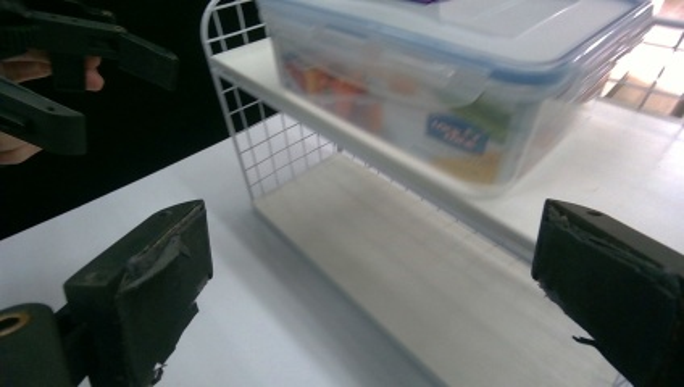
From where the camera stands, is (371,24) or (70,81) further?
(70,81)

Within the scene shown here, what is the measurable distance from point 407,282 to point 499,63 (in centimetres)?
26.0

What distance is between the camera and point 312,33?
0.665 feet

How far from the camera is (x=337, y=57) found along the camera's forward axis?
0.20 metres

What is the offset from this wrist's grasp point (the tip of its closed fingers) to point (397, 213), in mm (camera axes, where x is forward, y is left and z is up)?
(313, -59, -18)

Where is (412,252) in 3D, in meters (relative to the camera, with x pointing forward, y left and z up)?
(0.381, -0.077, -0.064)

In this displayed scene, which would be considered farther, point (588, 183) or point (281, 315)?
point (281, 315)

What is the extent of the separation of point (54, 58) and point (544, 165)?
0.31m

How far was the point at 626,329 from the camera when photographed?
0.07 metres

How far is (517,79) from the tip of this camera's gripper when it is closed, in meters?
0.08

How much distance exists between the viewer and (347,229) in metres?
0.41

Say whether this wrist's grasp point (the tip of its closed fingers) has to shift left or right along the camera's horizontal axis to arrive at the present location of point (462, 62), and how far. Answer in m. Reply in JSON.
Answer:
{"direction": "right", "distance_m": 0.041}

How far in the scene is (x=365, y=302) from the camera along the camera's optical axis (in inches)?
13.41

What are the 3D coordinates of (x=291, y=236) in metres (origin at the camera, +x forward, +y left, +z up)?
(0.409, 0.058, -0.050)

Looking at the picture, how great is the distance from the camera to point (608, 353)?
2.84 inches

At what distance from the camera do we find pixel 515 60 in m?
0.14

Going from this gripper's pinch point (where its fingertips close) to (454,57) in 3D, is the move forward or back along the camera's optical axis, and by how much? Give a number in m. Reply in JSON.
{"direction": "forward", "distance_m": 0.032}

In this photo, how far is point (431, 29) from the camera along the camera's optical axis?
159mm

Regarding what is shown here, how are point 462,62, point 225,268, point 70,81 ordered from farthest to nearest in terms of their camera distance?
point 225,268, point 70,81, point 462,62

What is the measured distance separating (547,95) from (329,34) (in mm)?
115

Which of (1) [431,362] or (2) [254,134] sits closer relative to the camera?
(1) [431,362]

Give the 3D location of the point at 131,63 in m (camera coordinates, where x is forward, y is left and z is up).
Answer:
(0.242, 0.146, 0.090)

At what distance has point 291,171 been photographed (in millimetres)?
505

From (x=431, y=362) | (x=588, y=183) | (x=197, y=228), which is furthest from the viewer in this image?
(x=431, y=362)

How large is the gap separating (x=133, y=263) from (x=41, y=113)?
14.3cm

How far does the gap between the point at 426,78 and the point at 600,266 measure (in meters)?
0.11

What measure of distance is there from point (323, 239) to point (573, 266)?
334 mm
